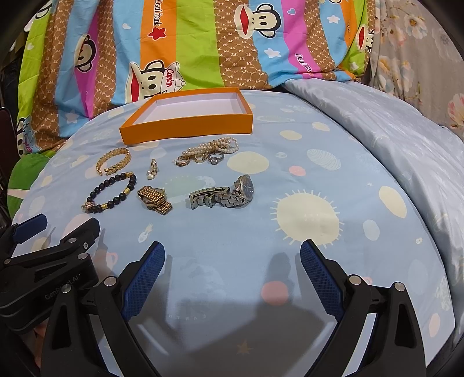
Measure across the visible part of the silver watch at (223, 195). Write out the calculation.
Physical span ~ 6.1 cm
Edges: (191, 207), (253, 186)
Span in the image = sqrt((253 - 191)**2 + (207 - 186)**2) = 65 px
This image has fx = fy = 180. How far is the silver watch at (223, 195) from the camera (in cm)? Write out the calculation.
Distance = focal length * physical span / span in the image = 180 * 6.1 / 65 = 16.9 cm
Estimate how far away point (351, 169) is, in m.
0.204
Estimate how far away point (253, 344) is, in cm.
8.6
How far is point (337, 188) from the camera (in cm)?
17.8
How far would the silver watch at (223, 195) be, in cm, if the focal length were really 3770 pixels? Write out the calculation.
Distance = focal length * physical span / span in the image = 3770 * 6.1 / 65 = 353.8 cm
